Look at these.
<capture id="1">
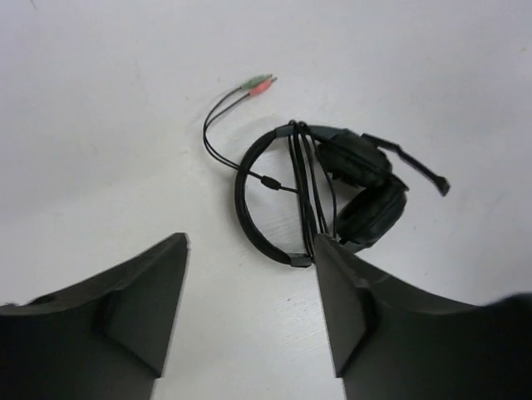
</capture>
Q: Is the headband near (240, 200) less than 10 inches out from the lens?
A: No
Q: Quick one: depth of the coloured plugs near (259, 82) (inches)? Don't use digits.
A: Sixteen inches
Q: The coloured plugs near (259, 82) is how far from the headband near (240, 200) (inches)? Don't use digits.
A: Six inches
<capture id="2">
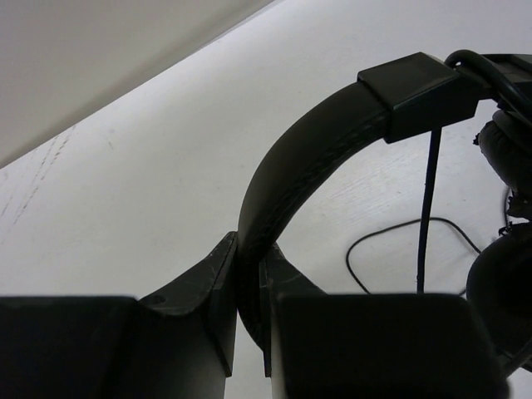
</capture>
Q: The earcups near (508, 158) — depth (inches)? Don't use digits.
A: Four inches
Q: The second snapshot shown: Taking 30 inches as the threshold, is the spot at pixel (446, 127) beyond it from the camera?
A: No
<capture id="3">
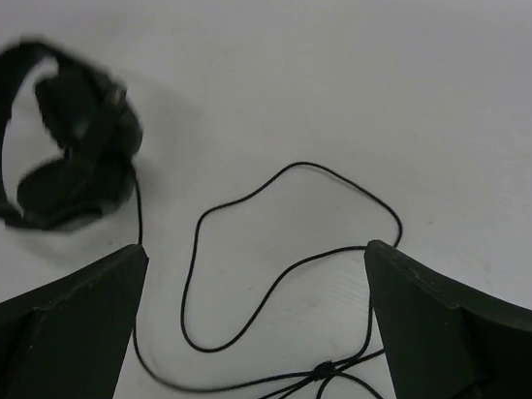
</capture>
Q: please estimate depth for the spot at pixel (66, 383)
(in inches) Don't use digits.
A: Four inches
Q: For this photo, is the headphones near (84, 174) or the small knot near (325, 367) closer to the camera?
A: The headphones
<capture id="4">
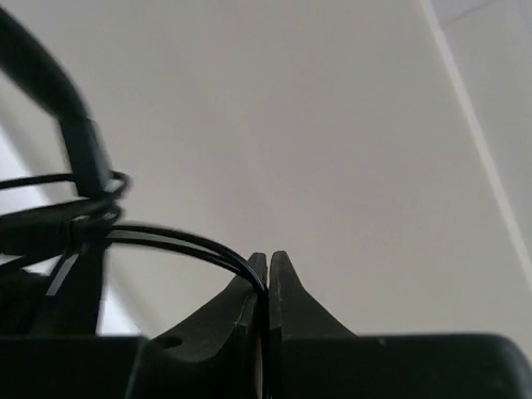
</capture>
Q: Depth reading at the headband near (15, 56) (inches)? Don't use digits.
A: Five inches
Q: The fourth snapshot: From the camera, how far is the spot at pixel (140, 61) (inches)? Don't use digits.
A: Twenty inches
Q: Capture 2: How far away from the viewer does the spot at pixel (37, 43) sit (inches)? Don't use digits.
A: Fifteen inches
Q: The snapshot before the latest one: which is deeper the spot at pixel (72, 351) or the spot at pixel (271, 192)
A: The spot at pixel (271, 192)
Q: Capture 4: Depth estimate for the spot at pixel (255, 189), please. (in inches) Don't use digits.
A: Twenty-one inches
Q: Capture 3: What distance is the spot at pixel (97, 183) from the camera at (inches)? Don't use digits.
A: Eleven inches
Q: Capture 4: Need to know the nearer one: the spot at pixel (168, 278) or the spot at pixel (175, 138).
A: The spot at pixel (175, 138)
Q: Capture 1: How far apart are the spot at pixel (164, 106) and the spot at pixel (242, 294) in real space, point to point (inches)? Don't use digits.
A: Nine inches
